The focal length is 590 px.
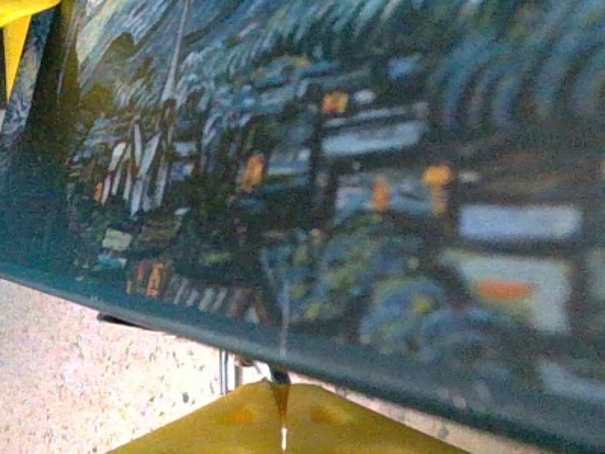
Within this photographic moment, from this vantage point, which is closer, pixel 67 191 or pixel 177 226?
pixel 177 226

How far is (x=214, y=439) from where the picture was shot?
0.244 feet

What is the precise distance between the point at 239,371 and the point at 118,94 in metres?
0.10

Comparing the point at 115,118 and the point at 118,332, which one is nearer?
the point at 115,118

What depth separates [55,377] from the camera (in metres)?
0.29

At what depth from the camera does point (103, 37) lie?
0.10 m

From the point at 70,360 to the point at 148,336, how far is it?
0.08 m

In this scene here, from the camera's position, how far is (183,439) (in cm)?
7.4

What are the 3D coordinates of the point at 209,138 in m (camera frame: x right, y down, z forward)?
(-0.011, -0.010, 0.067)

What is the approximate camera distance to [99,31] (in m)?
0.10

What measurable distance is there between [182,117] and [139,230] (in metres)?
0.01

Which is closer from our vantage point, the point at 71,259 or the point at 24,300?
the point at 71,259

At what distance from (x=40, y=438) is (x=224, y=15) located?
27.6 cm

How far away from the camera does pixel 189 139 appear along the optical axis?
0.07 meters

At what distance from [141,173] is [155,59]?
0.056ft

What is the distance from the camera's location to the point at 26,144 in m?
0.12

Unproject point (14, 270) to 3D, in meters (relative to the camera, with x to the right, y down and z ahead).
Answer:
(-0.052, 0.008, 0.105)

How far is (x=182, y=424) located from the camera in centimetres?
7.8

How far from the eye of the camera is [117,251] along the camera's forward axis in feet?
0.25

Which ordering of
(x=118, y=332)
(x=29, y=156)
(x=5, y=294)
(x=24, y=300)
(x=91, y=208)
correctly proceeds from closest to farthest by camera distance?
(x=91, y=208) < (x=29, y=156) < (x=118, y=332) < (x=24, y=300) < (x=5, y=294)

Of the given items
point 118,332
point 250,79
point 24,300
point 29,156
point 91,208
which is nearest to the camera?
point 250,79

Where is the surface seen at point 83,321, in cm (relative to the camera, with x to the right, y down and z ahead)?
(-10.2, 4.4, 27.4)
